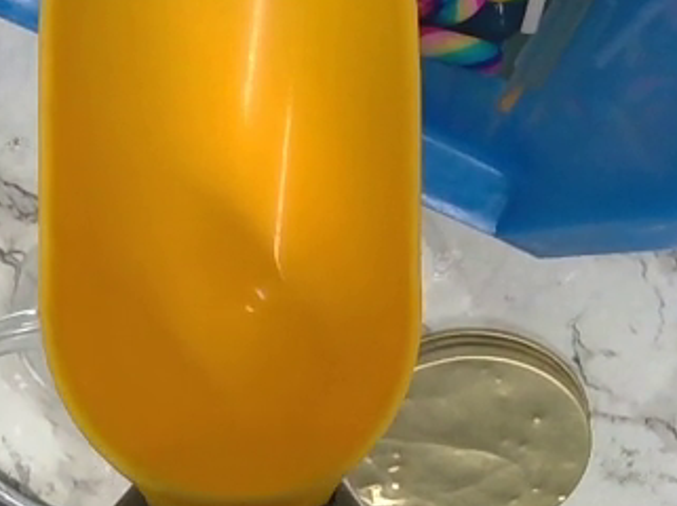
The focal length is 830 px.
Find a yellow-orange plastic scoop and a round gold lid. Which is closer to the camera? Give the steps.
Yellow-orange plastic scoop: at (228, 45), depth ~ 11.5 cm
Round gold lid: at (488, 445), depth ~ 27.6 cm
Compare the depths: 11.5 < 27.6
Answer: yellow-orange plastic scoop
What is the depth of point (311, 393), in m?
0.118
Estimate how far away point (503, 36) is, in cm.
17.8
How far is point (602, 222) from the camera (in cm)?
14.0
